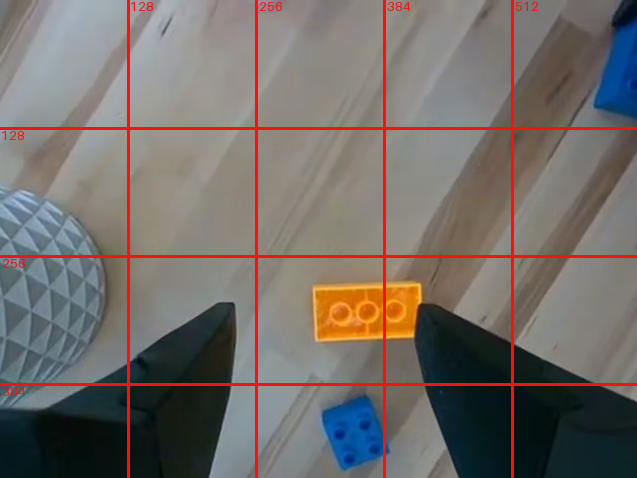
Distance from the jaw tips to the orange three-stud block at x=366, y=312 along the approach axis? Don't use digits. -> thirteen centimetres
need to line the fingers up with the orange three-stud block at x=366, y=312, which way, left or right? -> right
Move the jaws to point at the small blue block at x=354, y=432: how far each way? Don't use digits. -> right by three centimetres, down by fourteen centimetres
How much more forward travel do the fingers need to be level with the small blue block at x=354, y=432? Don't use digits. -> eleven centimetres
